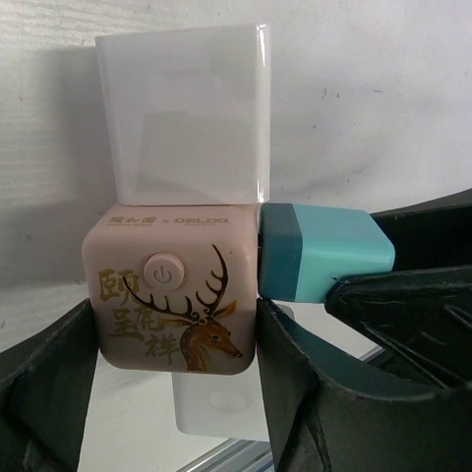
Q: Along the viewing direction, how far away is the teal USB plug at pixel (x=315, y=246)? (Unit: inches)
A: 5.0 inches from the camera.
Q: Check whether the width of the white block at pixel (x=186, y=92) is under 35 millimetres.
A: No.
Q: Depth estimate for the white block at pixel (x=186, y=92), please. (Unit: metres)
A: Estimated at 0.124 metres.
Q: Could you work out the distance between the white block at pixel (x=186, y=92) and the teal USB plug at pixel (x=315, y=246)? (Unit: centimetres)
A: Approximately 6.6 centimetres.
